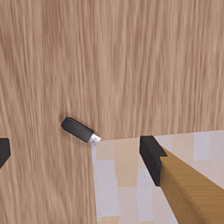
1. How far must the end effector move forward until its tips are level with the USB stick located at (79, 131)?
about 0.115 meters
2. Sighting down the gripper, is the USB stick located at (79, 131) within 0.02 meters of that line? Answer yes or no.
no
